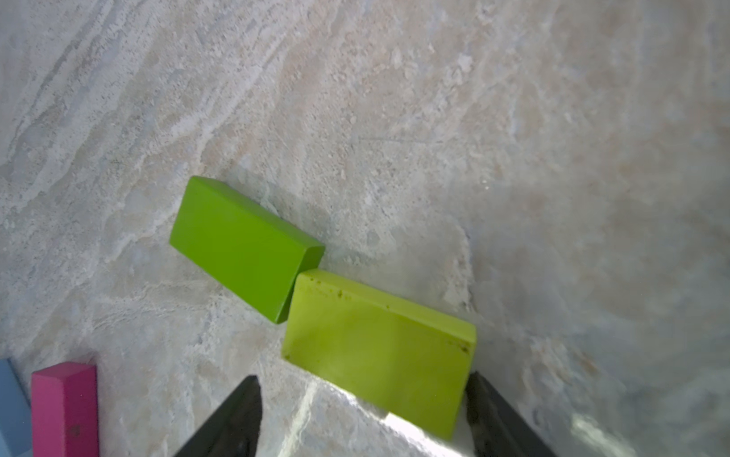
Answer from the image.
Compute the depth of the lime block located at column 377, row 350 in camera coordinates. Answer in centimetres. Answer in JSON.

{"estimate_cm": 9.6}

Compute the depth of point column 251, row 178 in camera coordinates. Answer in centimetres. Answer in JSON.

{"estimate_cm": 13.0}

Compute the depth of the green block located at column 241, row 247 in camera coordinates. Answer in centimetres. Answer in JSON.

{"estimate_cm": 11.4}

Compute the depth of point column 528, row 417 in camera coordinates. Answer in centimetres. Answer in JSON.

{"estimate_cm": 9.5}

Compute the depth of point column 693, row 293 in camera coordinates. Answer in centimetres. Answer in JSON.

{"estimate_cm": 8.1}

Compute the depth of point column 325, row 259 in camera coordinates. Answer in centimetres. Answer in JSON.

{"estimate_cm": 11.9}

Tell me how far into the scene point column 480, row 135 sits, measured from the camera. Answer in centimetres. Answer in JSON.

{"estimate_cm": 9.9}

